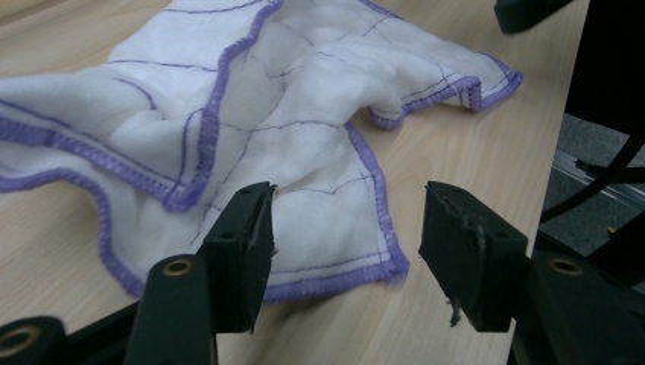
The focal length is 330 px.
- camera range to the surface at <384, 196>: 6.0 inches
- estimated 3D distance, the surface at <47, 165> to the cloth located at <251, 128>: 3.1 inches
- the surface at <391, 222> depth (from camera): 5.8 inches
